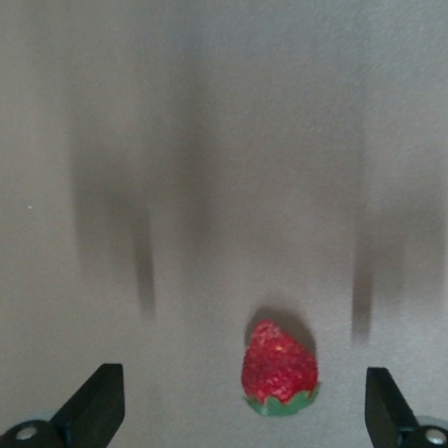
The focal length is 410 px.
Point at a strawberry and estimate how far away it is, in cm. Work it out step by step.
Pixel: (280, 367)
Edge pixels: (279, 326), (279, 415)
Size in the image = 415 − 326 = 89 px
True size ≈ 3.4 cm
Distance = focal length × true size / size in the image = 410 × 3.4 / 89 = 15.7 cm
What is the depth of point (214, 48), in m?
0.158
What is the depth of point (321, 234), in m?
0.165
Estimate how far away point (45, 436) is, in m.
0.102
